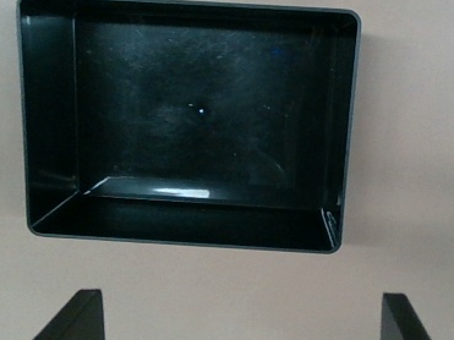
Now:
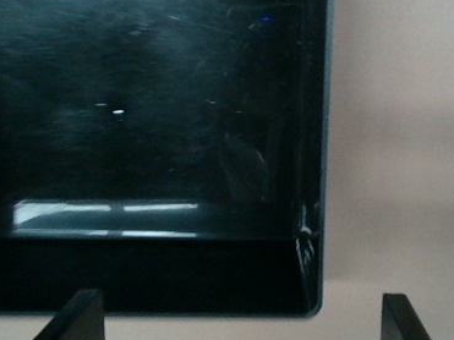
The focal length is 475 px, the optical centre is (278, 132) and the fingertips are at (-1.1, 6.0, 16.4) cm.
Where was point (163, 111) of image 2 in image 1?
[233, 112]
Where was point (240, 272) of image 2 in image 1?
[283, 225]
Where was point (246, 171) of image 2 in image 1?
[288, 159]
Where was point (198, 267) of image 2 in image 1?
[253, 221]
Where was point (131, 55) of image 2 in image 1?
[215, 72]
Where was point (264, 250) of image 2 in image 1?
[298, 215]
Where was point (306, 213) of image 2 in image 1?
[329, 195]
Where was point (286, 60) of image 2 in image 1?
[322, 81]
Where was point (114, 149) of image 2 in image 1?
[196, 137]
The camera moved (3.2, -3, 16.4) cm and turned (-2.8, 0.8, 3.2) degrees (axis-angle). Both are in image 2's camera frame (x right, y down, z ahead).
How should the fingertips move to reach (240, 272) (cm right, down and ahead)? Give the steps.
In image 1: (283, 225)
Lens distortion: small
With the camera's turn undone = (283, 225) rotated by (2.8, -0.8, -3.2) degrees = (281, 201)
Disparity in y = 201 − 272 = -71 px
Pixels from centre = 201 − 132 = 69 px
Depth = (focal length × move down − pixels from centre × move ahead) ÷ disparity = (475 × (-3) − 69 × 16.4) ÷ (-71) = (-1425 − 1131.6) ÷ (-71) = -2556.6 ÷ (-71) = 36.0 cm
Right of the camera = (x − centre x) × depth ÷ focal length = (240 − 278) × 36.0 ÷ 475 = -2.9 cm
Down from the camera = (y − centre y) × depth ÷ focal length = (272 − 132) × 36.0 ÷ 475 = 10.6 cm
Offset = (right, down, depth) − fingertips = (-2.9, 10.6, 36.0) − (-1.1, 6.0, 16.4) = (-1.8, 4.6, 19.6) cm
Between the fingers? no
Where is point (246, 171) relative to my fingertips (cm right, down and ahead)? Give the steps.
In image 1: (288, 159)
Lens distortion: small
With the camera's turn undone = (288, 159) rotated by (2.8, -0.8, -3.2) degrees = (282, 135)
Disparity in x = 282 − 246 = 36 px
Pixels from centre = 282 − 278 = 4 px
Depth = (focal length × move right − pixels from centre × move ahead) ÷ disparity = (475 × 3.2 − 4 × 16.4) ÷ 36 = (1520 − 65.6) ÷ 36 = 1454.4 ÷ 36 = 40.4 cm
Right of the camera = (x − centre x) × depth ÷ focal length = (246 − 278) × 40.4 ÷ 475 = -2.7 cm
Down from the camera = (y − centre y) × depth ÷ focal length = (171 − 132) × 40.4 ÷ 475 = 3.3 cm
Offset = (right, down, depth) − fingertips = (-2.7, 3.3, 40.4) − (-1.1, 6.0, 16.4) = (-1.6, -2.7, 24.0) cm
Between the fingers? no
